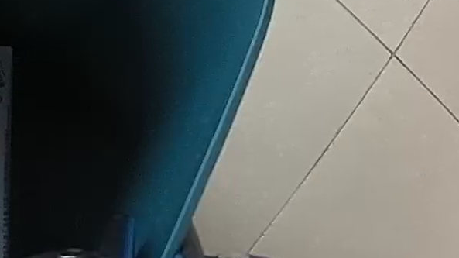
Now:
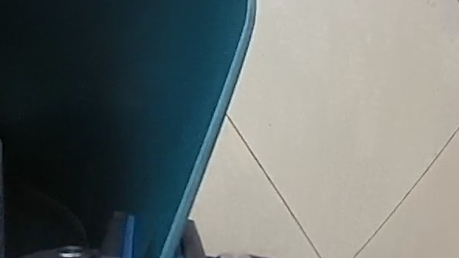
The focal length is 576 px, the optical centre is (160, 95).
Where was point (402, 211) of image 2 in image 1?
out of view
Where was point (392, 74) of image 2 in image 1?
out of view
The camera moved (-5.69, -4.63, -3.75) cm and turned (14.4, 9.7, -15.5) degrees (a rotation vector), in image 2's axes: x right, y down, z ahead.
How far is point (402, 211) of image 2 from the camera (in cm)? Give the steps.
Match in image 1: out of view, so can't triangulate
Depth ≈ 57.6 cm
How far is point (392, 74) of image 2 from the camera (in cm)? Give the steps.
Match in image 1: out of view, so can't triangulate
Depth ≈ 66.1 cm
